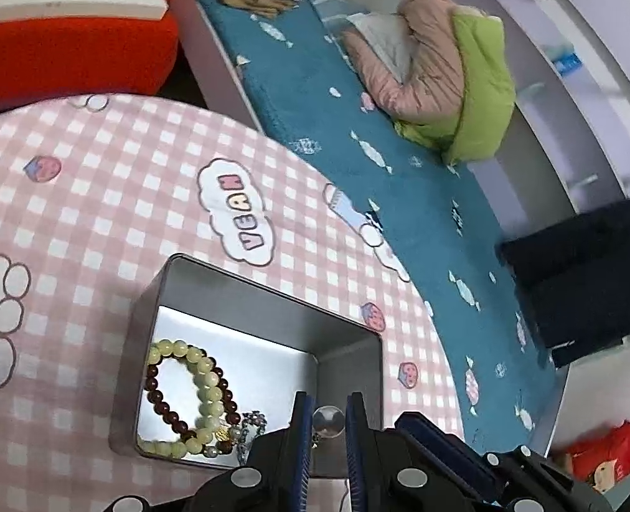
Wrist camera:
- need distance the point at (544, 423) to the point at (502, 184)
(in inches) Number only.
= 41.9
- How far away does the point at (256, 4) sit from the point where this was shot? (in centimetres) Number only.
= 99.3
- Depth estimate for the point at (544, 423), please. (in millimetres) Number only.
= 1083
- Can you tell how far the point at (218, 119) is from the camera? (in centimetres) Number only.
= 32.4
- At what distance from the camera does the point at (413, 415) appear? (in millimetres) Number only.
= 156
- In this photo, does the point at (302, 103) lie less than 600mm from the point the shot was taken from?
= no
